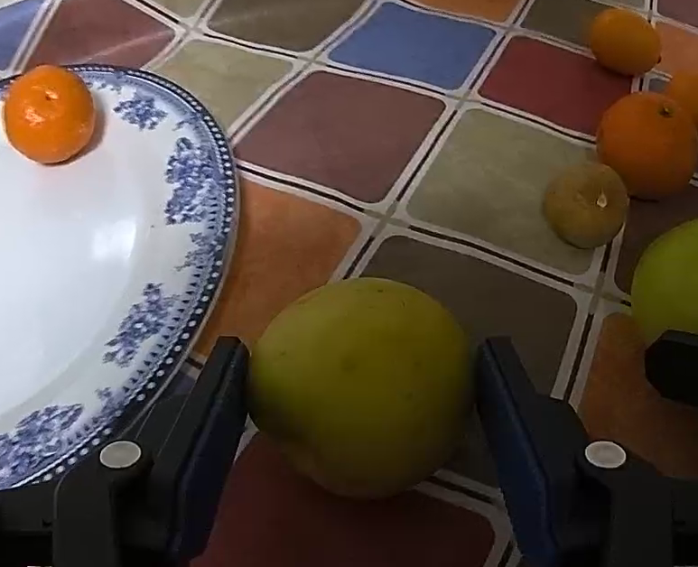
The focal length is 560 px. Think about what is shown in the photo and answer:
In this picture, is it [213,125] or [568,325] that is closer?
[568,325]

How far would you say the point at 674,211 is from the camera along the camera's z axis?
18.6 centimetres

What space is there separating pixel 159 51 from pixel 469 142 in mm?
167

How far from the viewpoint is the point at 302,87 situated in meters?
0.235

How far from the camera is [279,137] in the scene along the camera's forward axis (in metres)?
0.215

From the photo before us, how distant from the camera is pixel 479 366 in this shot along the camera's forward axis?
0.387ft

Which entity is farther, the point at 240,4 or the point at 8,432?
the point at 240,4

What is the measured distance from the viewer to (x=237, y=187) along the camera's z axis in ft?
0.654

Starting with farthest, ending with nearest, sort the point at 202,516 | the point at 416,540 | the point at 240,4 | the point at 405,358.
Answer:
1. the point at 240,4
2. the point at 416,540
3. the point at 405,358
4. the point at 202,516

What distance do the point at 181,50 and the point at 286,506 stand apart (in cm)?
22.7

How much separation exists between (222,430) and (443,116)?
166 mm

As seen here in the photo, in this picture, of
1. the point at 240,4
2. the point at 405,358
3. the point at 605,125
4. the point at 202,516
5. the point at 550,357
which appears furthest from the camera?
the point at 240,4

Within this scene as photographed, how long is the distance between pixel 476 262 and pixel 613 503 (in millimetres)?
114

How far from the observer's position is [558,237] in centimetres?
18.0

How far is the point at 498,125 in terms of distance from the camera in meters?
0.215

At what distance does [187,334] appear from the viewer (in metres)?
0.150

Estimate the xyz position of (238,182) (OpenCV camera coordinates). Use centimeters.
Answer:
(-4.1, -3.7, 20.1)

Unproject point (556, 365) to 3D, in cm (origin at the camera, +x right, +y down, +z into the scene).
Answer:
(6.0, 2.5, 15.3)

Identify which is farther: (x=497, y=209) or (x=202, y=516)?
(x=497, y=209)

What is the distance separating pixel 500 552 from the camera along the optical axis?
4.88 inches

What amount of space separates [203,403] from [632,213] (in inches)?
6.49

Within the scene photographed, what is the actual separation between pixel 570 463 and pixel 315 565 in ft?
0.241

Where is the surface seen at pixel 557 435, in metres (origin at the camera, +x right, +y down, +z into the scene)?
(0.035, 0.026, 0.087)
